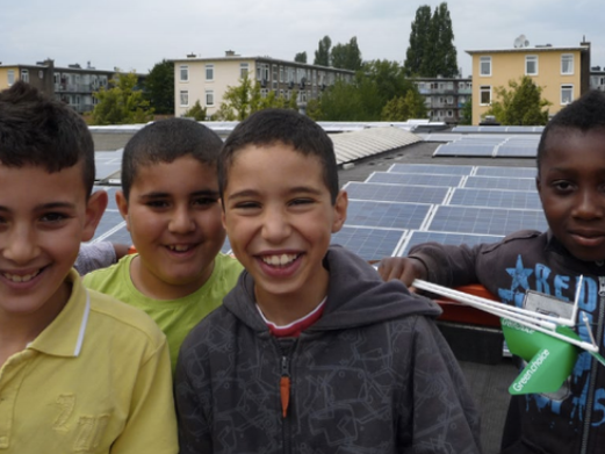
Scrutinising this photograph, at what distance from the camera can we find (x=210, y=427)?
2.34 meters

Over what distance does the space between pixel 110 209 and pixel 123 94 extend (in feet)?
163

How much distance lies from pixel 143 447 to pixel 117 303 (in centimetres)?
42

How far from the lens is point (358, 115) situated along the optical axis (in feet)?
243

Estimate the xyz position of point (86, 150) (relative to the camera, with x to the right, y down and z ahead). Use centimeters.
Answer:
(-61, -22, 226)

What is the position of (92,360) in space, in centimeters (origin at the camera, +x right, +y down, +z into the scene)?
(-58, 37, 219)

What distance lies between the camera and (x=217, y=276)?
290 centimetres

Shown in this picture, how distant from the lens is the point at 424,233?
602 cm

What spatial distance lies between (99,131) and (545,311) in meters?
24.4

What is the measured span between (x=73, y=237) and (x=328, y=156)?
2.50ft

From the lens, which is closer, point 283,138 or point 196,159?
point 283,138

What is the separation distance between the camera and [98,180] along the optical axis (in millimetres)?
10433

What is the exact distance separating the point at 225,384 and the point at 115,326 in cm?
36

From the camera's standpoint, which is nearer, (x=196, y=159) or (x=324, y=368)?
(x=324, y=368)

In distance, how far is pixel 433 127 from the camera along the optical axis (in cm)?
2623

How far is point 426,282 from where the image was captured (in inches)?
104

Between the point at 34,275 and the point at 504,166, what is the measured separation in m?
10.1

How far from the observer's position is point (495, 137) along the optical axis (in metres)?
18.3

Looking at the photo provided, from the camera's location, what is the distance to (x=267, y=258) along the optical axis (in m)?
2.26

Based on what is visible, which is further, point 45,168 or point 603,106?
point 603,106

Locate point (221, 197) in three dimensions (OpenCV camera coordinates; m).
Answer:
(-0.25, -0.09, 2.41)
